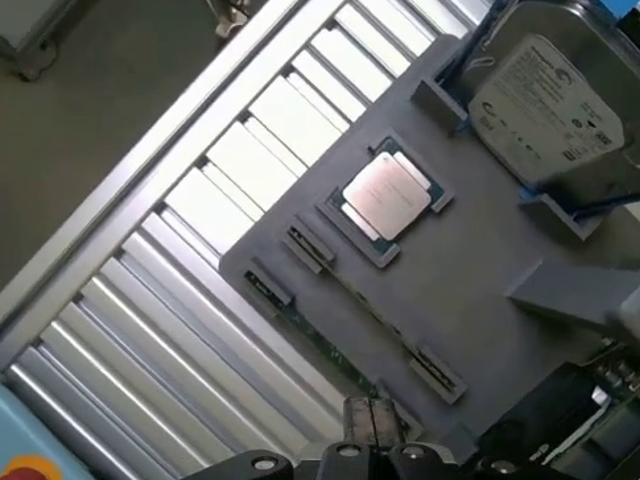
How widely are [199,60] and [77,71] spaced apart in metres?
0.286

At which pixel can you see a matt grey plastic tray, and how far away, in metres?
[498, 305], 0.321 metres

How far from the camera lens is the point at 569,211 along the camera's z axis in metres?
0.299

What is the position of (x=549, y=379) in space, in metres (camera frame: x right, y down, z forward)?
(0.132, 0.080, 0.292)

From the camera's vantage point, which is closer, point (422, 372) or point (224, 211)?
point (422, 372)

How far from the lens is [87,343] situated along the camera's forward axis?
0.340 m

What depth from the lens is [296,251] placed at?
30.2cm

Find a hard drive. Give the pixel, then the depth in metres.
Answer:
(564, 106), 0.224 metres

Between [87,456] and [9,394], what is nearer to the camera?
[9,394]

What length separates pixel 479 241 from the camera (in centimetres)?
32.2

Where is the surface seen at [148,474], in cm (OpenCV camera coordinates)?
(-11.4, 15.5, 33.5)

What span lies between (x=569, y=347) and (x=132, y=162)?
0.988ft

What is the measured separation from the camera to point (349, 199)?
31.1cm

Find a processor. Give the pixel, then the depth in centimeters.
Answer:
(384,197), 31.1 centimeters

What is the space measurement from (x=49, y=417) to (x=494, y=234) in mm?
313

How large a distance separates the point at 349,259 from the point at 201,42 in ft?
3.344

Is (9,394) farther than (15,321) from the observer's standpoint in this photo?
No

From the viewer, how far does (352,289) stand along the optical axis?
0.317 metres

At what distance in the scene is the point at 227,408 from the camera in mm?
335

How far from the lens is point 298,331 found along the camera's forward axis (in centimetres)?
33.1
